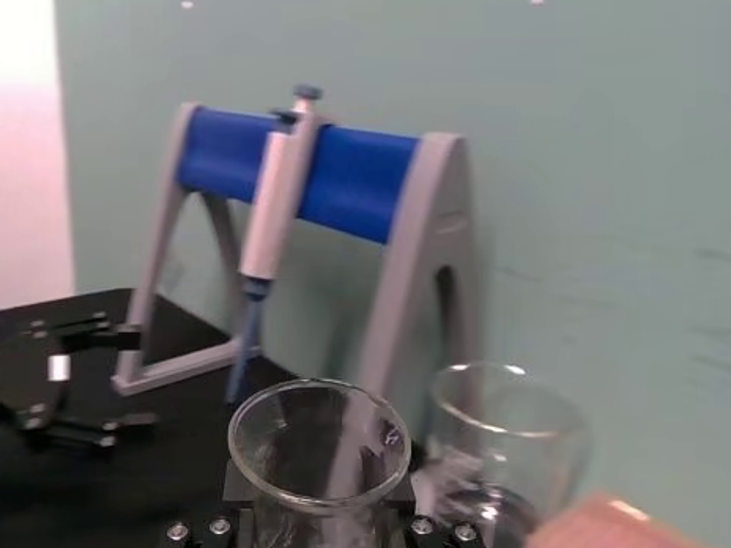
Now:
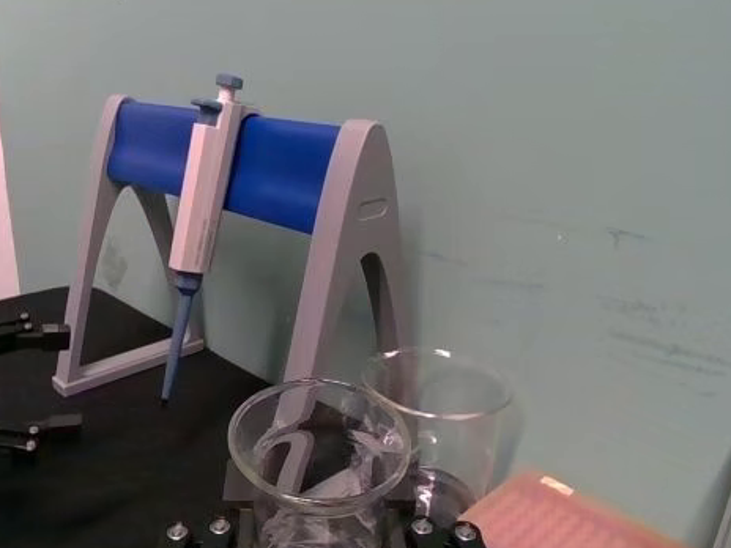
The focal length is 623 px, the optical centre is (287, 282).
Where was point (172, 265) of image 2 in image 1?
[242, 270]
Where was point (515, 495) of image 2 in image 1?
[586, 518]
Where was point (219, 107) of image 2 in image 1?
[297, 117]
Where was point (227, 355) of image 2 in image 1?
[283, 361]
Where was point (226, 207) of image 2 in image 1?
[299, 215]
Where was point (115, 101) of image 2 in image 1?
[187, 108]
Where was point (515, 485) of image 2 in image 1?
[585, 508]
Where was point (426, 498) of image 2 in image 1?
[490, 515]
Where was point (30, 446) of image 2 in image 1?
[108, 442]
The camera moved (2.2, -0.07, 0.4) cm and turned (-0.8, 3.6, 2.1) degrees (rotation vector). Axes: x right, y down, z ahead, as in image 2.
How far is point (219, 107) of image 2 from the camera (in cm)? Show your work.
Same point in image 1: (297, 117)
Lens distortion: small
With the camera's turn undone = (297, 117) rotated by (0.8, -3.6, -2.1) degrees = (252, 108)
Shift in x = 252 - 219 = 33 px
Pixels from centre = 252 - 287 = -35 px
Depth = (focal length * move right - pixels from centre * move ahead) / shift = (623 * 2.2 - (-35) * 0.4) / 33 = (1370.6 - (-14)) / 33 = 1384.6 / 33 = 42.0 cm
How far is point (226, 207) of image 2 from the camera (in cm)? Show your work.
Same point in image 1: (299, 215)
Lens distortion: small
With the camera's turn undone = (299, 215) rotated by (0.8, -3.6, -2.1) degrees = (257, 206)
Shift in x = 257 - 226 = 31 px
Pixels from centre = 257 - 287 = -30 px
Depth = (focal length * move right - pixels from centre * move ahead) / shift = (623 * 2.2 - (-30) * 0.4) / 31 = (1370.6 - (-12)) / 31 = 1382.6 / 31 = 44.6 cm
